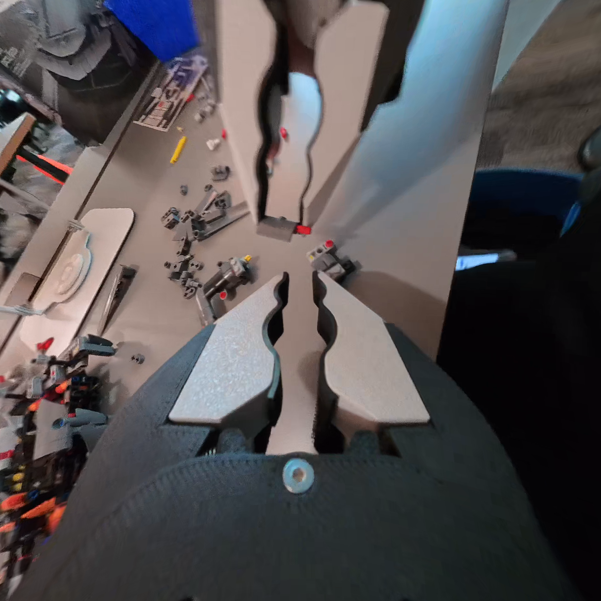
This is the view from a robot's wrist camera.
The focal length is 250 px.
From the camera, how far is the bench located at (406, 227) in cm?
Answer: 17.0 centimeters
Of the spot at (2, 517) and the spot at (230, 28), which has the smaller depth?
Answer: the spot at (230, 28)
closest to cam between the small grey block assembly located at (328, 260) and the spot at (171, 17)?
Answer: the small grey block assembly located at (328, 260)
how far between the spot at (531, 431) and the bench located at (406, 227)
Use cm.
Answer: 12.7 centimeters
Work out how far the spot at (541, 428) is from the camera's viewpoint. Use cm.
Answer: 11.5 centimeters
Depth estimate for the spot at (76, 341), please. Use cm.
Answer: 24.6 centimeters
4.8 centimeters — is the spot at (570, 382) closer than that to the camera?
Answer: no
